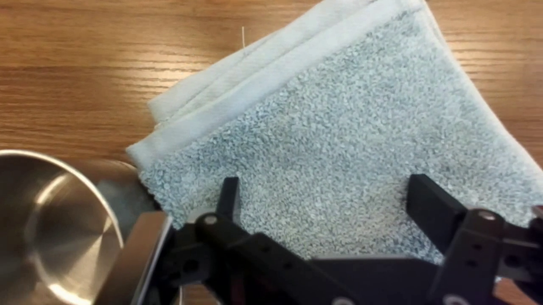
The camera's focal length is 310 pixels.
The estimated depth of point <312, 100> from the camera is 169 millimeters.
The estimated depth of point <399, 14> from the camera is 171 millimeters.
The camera's distance to point <197, 51> comes out to 187 millimeters.
The camera sees point <48, 151> at a depth of 189 millimeters.
From the look of it, point <491, 148> is 166 millimeters from the camera.
The camera sees point <524, 111> at a depth of 176 millimeters.
The camera depth at point <380, 230> is 166 millimeters.
